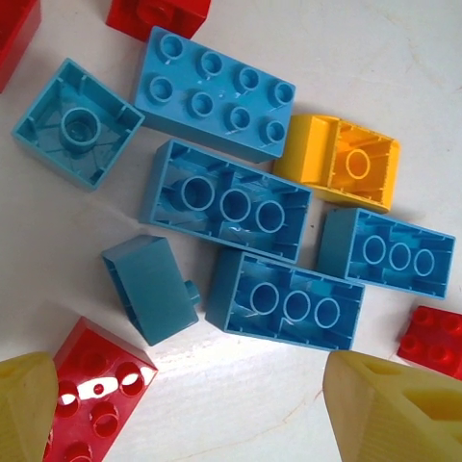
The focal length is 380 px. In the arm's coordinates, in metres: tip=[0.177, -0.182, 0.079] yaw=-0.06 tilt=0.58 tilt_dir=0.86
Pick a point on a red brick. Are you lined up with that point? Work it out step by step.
Red brick: at (91, 395)
Spot straight below the gripper: (151, 336)
Offset right in the image ≈ -0.019 m
Offset up in the image ≈ -0.022 m
Image right, in the arm's axes = (cos(yaw), sin(yaw)) = (cos(-0.06), sin(-0.06)) = (0.998, -0.060)
Image up, in the arm's axes = (-sin(yaw), cos(yaw)) = (0.060, 0.998)
Move = offset right × image right + offset up × image up = -0.019 × (0.998, -0.060) + (-0.022) × (0.060, 0.998) = (-0.020, -0.021) m
Target = tip + move = (0.177, -0.182) + (-0.020, -0.021) = (0.157, -0.203) m
Length of the move = √((-0.020)² + (-0.021)²) = 0.029 m
Lined up (within 0.02 m)? 0.029 ≥ 0.02, so no
